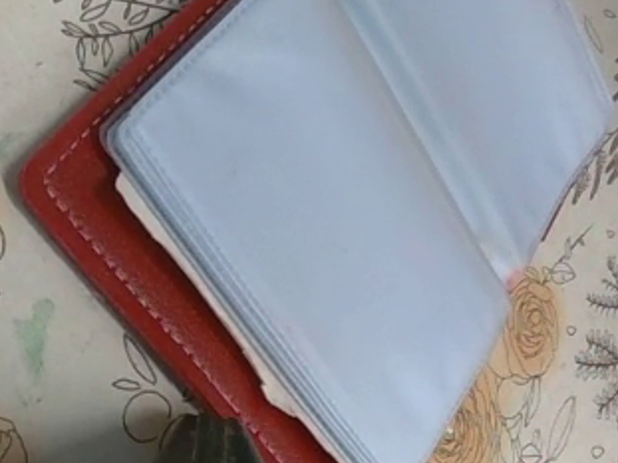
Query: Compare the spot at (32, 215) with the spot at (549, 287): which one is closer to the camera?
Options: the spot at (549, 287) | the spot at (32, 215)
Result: the spot at (32, 215)
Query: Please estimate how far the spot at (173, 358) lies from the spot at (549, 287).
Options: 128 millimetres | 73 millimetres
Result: 128 millimetres
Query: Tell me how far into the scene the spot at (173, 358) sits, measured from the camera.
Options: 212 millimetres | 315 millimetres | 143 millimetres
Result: 143 millimetres
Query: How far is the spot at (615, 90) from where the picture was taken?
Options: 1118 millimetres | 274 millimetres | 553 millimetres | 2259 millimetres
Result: 274 millimetres
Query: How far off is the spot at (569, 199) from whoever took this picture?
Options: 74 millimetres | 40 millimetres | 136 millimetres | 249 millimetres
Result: 249 millimetres
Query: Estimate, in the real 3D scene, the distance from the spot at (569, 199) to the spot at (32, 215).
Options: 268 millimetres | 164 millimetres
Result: 164 millimetres
